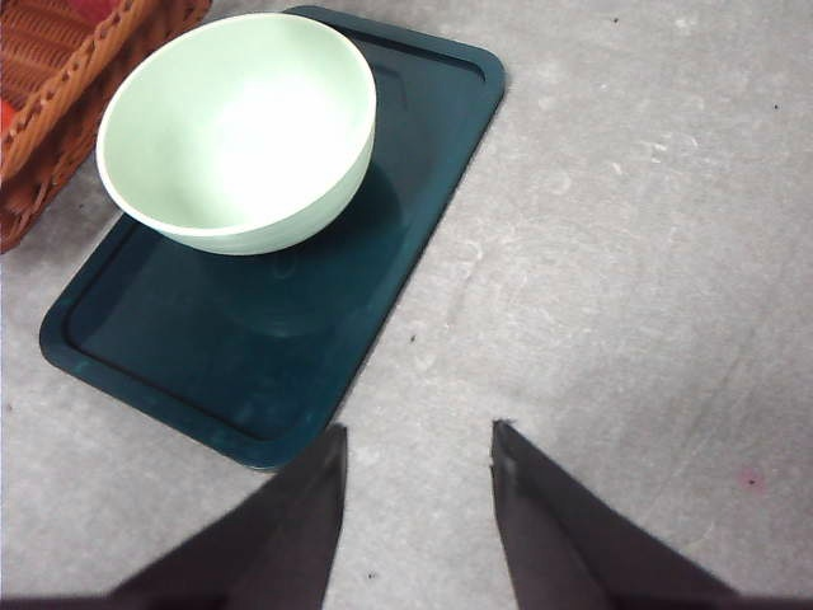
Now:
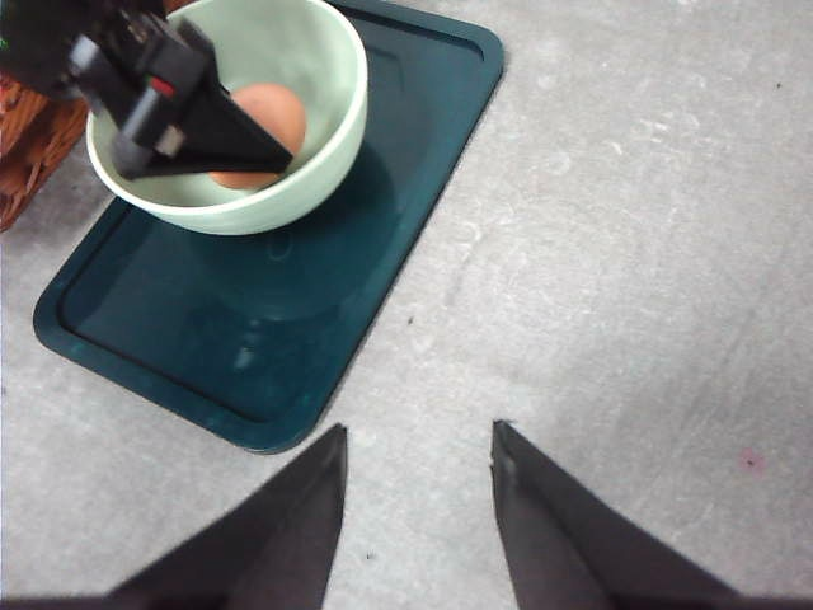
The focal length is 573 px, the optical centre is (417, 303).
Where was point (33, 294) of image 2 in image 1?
[40, 311]
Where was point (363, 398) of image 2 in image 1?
[366, 416]
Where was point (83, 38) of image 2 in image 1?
moved
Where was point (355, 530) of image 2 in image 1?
[357, 549]
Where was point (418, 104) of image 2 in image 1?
[421, 125]
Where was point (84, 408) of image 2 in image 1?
[89, 425]
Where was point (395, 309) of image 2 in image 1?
[398, 327]
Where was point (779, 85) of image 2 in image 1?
[776, 106]
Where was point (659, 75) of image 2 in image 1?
[658, 97]
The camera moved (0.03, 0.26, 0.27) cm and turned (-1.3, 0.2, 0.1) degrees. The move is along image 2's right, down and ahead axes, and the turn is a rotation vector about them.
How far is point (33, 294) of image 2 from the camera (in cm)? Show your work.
Same point in image 1: (40, 311)
Lens distortion: small
Corrected for the turn = (40, 311) rotated by (1.3, -0.2, -0.1) degrees = (37, 299)
Parallax in y = 299 − 294 = 5 px, too small to triangulate
Estimated depth ≈ 30.8 cm
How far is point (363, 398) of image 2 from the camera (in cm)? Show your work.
Same point in image 1: (366, 416)
Lens distortion: small
Corrected for the turn = (366, 416) rotated by (1.3, -0.2, -0.1) degrees = (364, 403)
Parallax in y = 403 − 398 = 5 px, too small to triangulate
Estimated depth ≈ 26.9 cm
